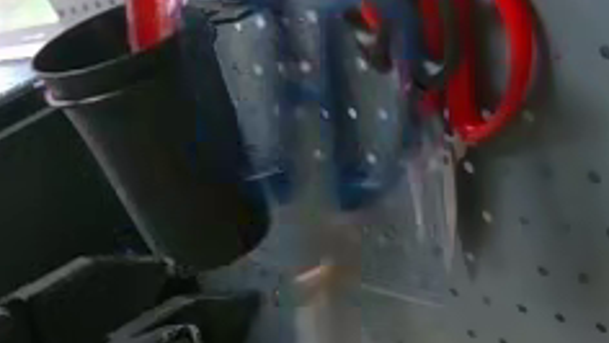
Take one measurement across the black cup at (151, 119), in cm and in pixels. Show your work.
Actual span ≈ 12.6 cm
Edges: (108, 10), (210, 266)
Apparent span = √((210 − 108)² + (266 − 10)²) = 276 px
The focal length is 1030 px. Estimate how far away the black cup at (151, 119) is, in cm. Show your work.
Distance from the camera = focal length × actual span / apparent span = 1030 × 12.6 / 276 = 47.0 cm
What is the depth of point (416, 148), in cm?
43.2
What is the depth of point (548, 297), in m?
0.436
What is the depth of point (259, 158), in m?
0.515
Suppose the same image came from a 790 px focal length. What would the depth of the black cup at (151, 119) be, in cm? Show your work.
Distance from the camera = focal length × actual span / apparent span = 790 × 12.6 / 276 = 36.1 cm
